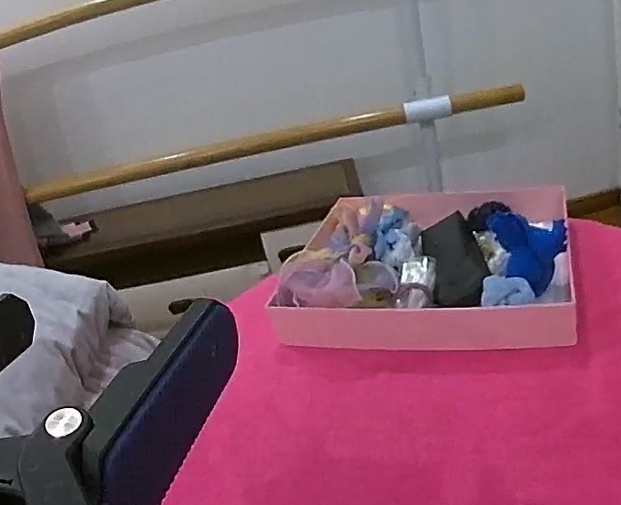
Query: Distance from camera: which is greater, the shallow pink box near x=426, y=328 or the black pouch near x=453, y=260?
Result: the black pouch
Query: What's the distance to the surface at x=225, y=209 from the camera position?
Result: about 66.1 in
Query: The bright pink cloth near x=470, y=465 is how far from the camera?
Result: about 14.3 in
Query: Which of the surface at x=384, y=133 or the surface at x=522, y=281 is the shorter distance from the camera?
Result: the surface at x=522, y=281
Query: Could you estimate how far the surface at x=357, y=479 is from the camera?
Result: about 15.0 in
